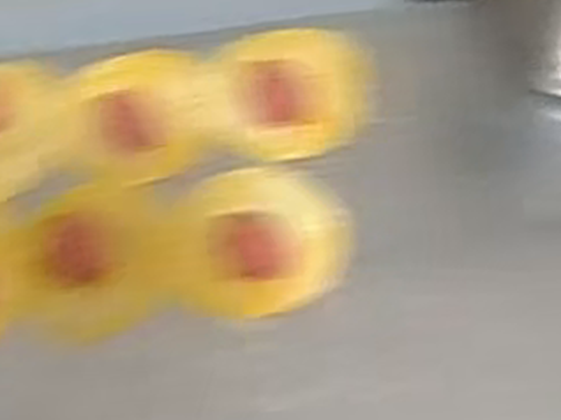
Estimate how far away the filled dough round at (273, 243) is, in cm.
61.9
